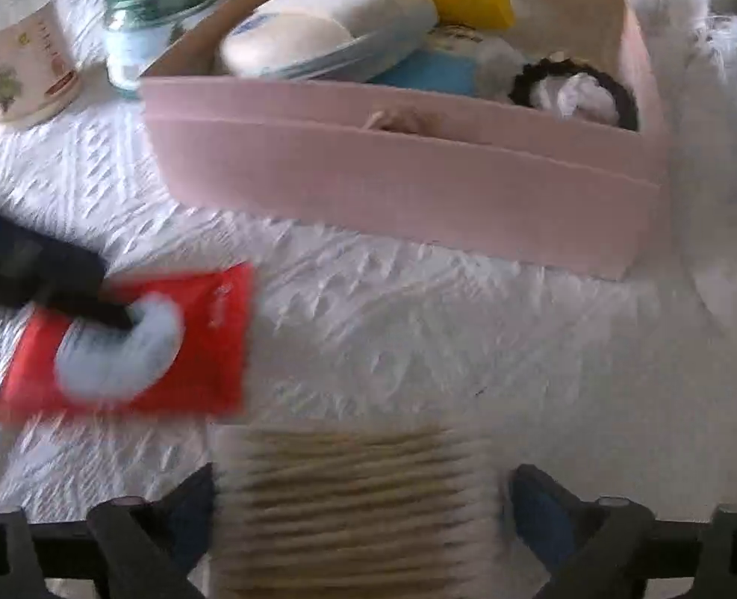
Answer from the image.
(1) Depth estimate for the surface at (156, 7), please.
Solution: approximately 25.8 centimeters
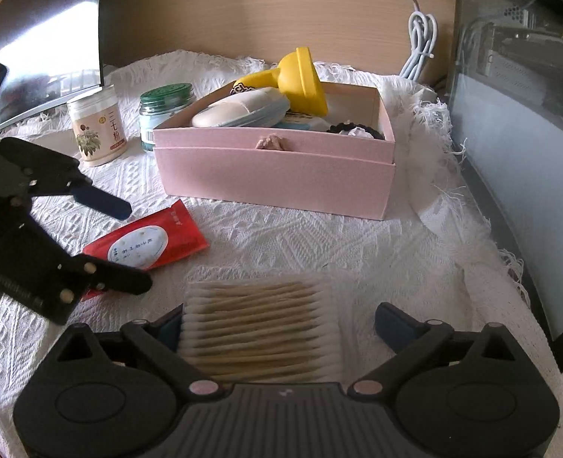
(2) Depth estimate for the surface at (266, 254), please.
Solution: approximately 18.6 centimeters
